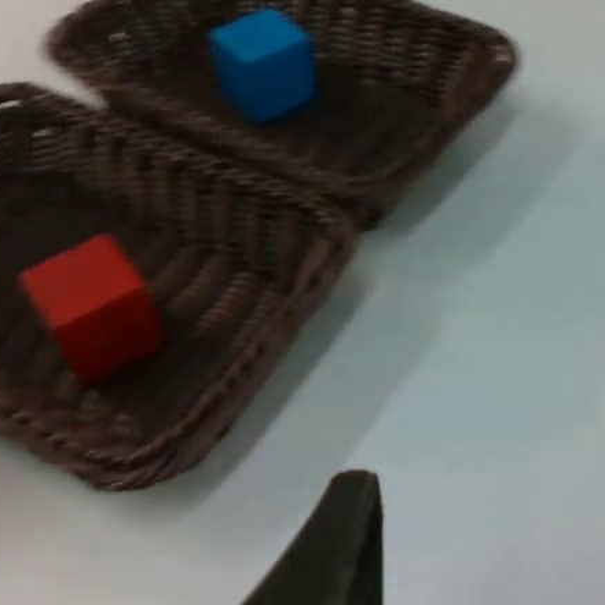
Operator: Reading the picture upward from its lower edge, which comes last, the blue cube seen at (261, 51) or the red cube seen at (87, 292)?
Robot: the blue cube
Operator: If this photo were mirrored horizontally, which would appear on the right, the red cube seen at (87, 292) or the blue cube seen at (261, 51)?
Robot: the red cube
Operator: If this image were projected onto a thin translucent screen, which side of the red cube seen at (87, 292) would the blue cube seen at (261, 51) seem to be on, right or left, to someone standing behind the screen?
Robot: left
